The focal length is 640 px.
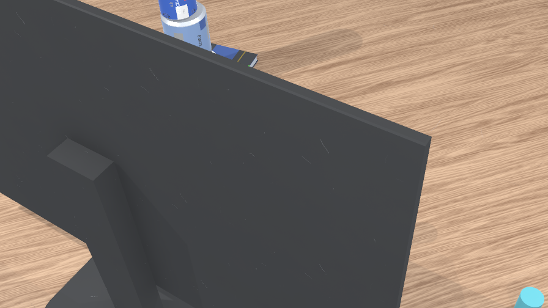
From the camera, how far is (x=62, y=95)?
52.0 cm

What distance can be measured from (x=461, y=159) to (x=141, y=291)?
1.583 feet

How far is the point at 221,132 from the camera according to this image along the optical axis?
0.424 metres

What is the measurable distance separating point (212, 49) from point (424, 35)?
14.22 inches

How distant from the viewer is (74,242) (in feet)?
2.737

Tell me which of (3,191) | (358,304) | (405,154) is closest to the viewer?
(405,154)

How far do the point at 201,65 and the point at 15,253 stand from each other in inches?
21.87

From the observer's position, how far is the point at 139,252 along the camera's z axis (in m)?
0.635

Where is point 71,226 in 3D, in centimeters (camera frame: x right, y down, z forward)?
(-22.8, 8.2, 72.4)

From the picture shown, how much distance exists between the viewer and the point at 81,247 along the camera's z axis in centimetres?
82.9

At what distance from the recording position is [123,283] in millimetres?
663

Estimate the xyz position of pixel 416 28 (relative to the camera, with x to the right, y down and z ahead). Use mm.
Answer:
(246, -217, 1111)

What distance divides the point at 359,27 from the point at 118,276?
656 mm

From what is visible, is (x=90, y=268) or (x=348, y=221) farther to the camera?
(x=90, y=268)

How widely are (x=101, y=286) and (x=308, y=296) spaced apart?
36.0 cm

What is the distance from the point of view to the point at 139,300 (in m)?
0.671

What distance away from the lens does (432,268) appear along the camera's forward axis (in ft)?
2.567

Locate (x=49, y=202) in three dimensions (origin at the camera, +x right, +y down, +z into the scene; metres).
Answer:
(-0.248, 0.054, 0.712)

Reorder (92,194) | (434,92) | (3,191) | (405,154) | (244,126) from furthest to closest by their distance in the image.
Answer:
1. (434,92)
2. (3,191)
3. (92,194)
4. (244,126)
5. (405,154)

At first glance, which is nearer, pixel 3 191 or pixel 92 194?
pixel 92 194

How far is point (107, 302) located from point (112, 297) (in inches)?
1.88

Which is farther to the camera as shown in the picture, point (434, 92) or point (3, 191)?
point (434, 92)

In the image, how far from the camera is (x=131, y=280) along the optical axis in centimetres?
64.3
